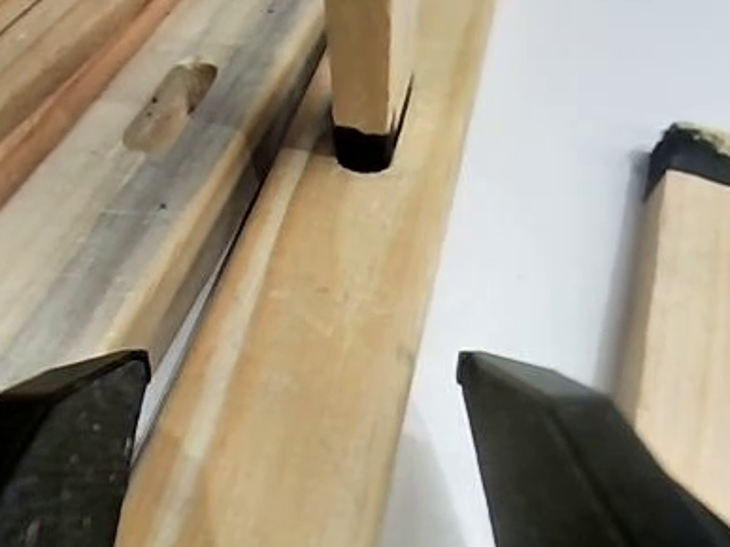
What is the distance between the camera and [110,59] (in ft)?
0.530

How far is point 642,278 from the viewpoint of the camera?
146mm

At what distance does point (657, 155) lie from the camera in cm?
17.1

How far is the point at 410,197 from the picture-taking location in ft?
0.430

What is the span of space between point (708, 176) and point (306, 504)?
13.4 cm

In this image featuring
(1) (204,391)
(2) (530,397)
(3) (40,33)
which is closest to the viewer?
(2) (530,397)

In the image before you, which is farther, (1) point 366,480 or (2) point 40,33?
(2) point 40,33

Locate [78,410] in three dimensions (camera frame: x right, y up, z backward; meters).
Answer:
(-0.037, -0.017, -0.070)

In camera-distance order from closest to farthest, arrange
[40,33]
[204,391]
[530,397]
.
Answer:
[530,397], [204,391], [40,33]

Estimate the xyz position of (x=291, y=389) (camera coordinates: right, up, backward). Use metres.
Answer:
(-0.014, -0.021, -0.103)

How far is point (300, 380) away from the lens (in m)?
0.105

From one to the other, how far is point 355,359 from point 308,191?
0.141ft

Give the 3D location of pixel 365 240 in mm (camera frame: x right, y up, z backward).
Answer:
(0, 7, -124)

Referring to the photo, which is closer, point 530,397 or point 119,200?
point 530,397

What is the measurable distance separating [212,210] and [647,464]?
0.103m

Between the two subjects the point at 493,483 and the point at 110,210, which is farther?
the point at 110,210

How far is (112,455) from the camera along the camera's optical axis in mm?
80

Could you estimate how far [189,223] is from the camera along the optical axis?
4.98 inches

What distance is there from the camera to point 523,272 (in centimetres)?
15.4

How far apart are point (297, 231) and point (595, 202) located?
3.61 inches

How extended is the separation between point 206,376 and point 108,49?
10.7 centimetres

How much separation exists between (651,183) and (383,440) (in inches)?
4.55

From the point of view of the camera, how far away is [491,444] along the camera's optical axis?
0.087 m
